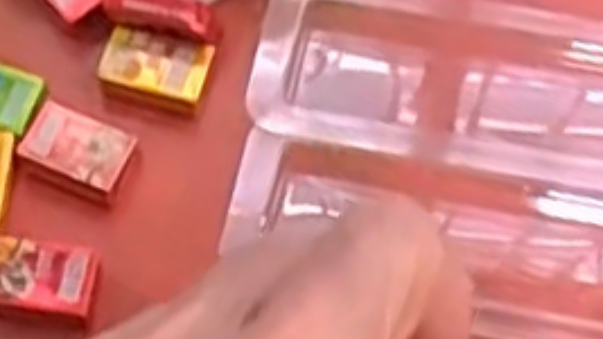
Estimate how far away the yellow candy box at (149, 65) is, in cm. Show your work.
Endpoints: (100, 52), (206, 82)
True span ≈ 2.7 cm
Span in the image = sqrt((206 - 100)^2 + (82 - 52)^2) = 110 px
Focal length ≈ 1300 px
Distance from the camera = focal length * true span / span in the image = 1300 * 2.7 / 110 = 31.9 cm
